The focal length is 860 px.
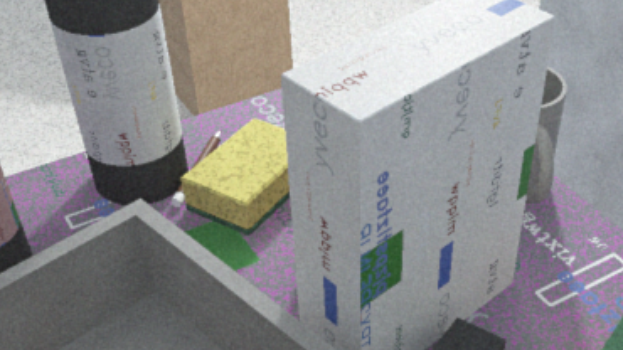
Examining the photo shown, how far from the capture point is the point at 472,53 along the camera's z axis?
17.91 inches

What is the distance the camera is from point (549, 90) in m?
0.674

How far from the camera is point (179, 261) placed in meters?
0.557

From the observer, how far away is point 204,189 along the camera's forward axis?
0.665m

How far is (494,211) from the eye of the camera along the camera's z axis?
21.36 inches
